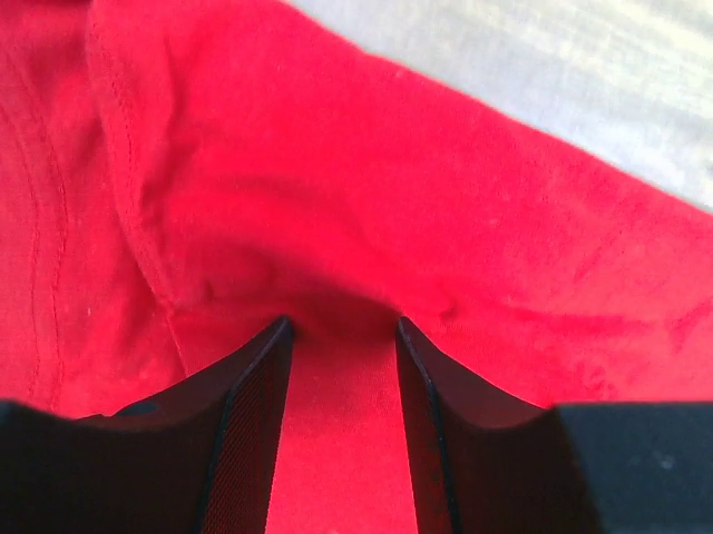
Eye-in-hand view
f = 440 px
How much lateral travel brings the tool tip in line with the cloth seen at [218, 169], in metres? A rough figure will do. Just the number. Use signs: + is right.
-0.04
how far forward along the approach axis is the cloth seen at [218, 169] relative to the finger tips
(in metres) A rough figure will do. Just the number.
0.03
